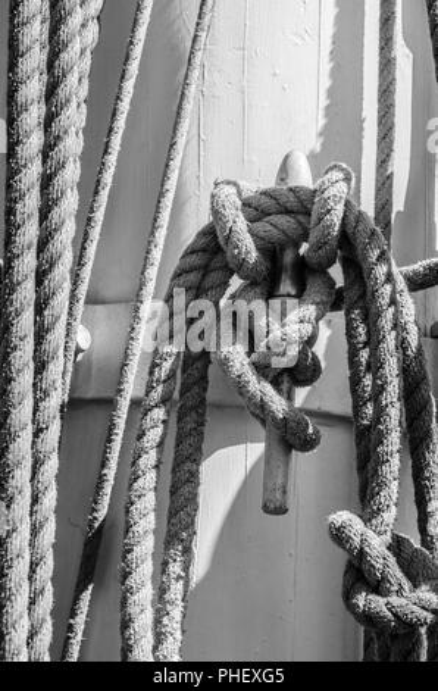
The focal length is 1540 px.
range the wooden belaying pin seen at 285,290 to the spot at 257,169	0.35 m
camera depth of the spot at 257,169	1.96 m
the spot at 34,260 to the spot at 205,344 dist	0.32 m
